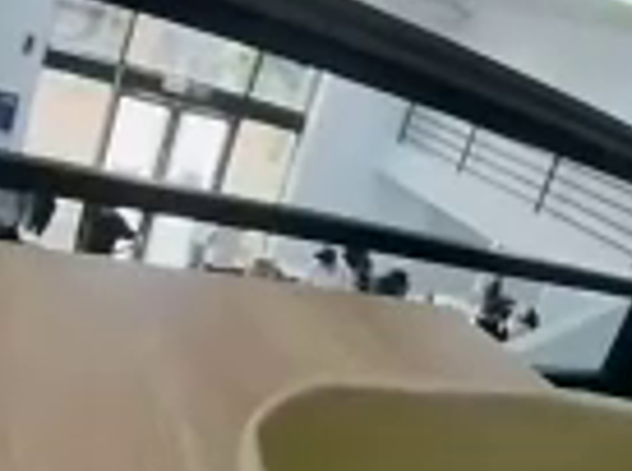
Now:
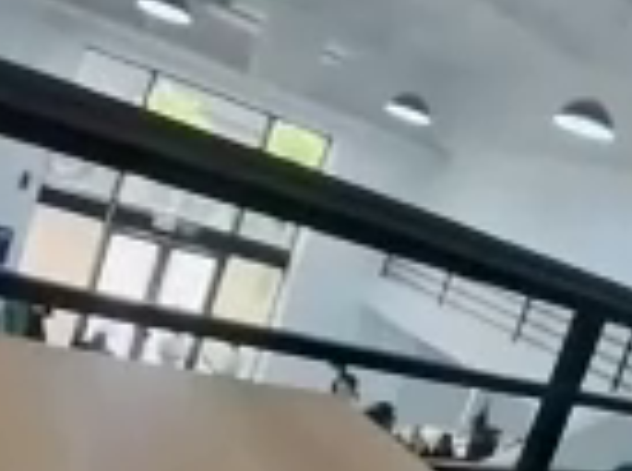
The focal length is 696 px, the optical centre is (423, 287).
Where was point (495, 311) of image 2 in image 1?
[515, 179]
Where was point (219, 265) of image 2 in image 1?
[231, 131]
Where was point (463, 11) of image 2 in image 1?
out of view
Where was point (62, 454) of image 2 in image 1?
[161, 444]
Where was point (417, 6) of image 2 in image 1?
out of view
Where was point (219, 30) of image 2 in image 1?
out of view
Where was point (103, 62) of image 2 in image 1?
out of view
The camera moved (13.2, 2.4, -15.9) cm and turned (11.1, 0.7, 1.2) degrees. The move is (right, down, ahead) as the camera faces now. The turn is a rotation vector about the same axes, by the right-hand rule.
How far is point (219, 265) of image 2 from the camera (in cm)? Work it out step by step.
Same point in image 1: (231, 131)
Lens distortion: small
Corrected for the turn = (231, 131) rotated by (-11.1, -0.7, -1.2) degrees = (225, 272)
Parallax in y = 272 - 265 = 7 px, too small to triangulate
Depth by eye ≈ 833.9 cm
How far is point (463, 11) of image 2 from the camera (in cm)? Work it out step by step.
Same point in image 1: out of view, so can't triangulate
Depth by eye ≈ 681.5 cm
